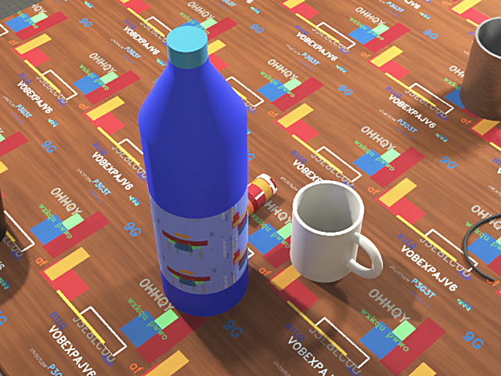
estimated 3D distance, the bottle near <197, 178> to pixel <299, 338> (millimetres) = 225
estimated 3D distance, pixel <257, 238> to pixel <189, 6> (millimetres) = 413
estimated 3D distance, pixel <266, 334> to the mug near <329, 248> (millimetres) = 103
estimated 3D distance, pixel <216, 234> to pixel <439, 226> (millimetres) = 288
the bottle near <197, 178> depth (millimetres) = 647
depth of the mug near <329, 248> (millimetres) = 785
